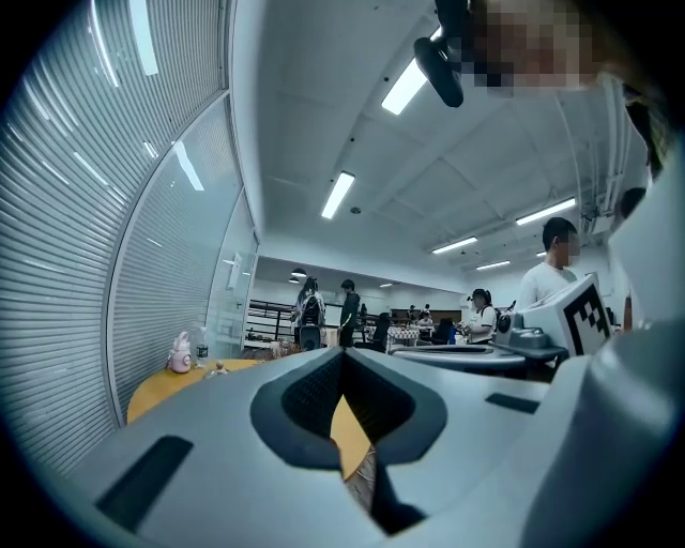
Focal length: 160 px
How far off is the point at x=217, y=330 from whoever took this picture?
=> Roughly 1.557 m.
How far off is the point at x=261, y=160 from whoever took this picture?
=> Roughly 1.851 m.
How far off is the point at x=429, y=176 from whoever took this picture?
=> Roughly 2.618 m.
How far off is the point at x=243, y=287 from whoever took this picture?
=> Roughly 2.634 m.
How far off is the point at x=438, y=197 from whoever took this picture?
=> Roughly 3.116 m.
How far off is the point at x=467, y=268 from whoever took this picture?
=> Roughly 5.772 m.
